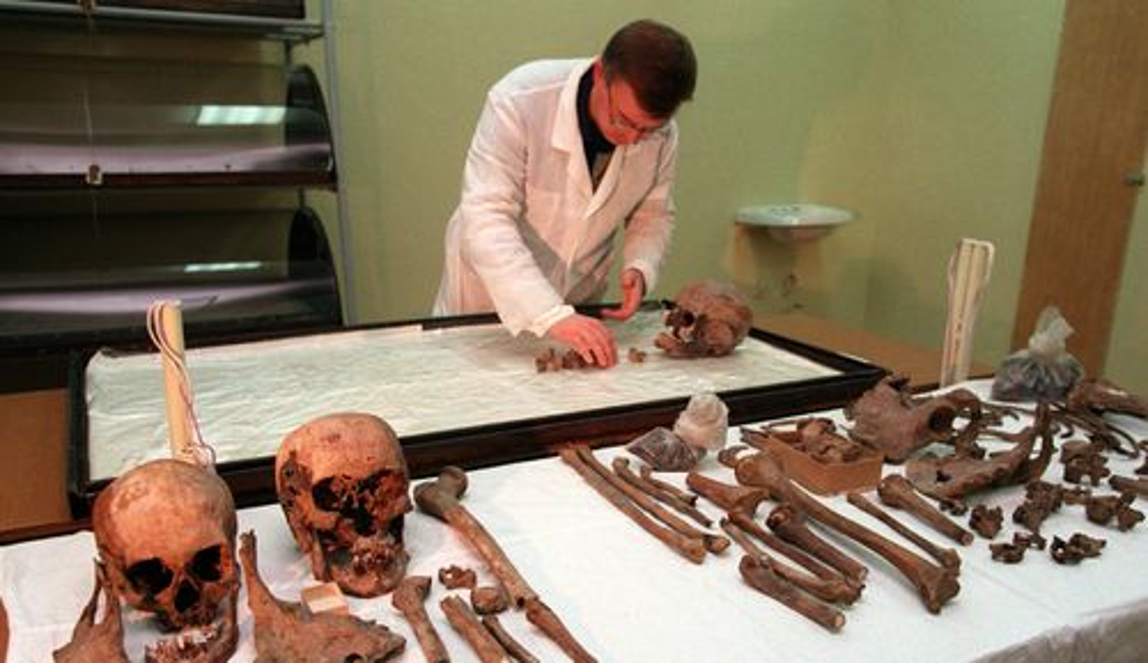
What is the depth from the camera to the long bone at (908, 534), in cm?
152.7
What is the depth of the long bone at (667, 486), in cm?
171.3
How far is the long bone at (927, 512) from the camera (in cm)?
165.1
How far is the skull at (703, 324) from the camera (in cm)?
256.2
